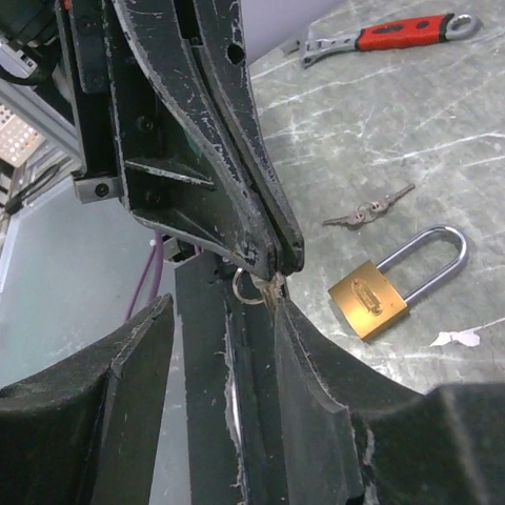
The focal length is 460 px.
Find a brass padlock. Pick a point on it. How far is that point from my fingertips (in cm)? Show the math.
Where the fingertips would meet: at (221, 307), depth ~ 14.9 cm
Brass padlock: at (369, 300), depth ~ 36.8 cm
Forward = object depth - fingertip depth = 36.8 - 14.9 = 21.9 cm
Right of the fingertips ~ 11.1 cm
Down from the fingertips ~ 2.2 cm
Straight-line distance = sqrt(forward**2 + right**2 + down**2) = sqrt(21.9**2 + 11.1**2 + 2.2**2) = 24.7 cm
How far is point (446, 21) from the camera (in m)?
0.481
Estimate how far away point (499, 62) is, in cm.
43.1
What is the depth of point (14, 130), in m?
1.158
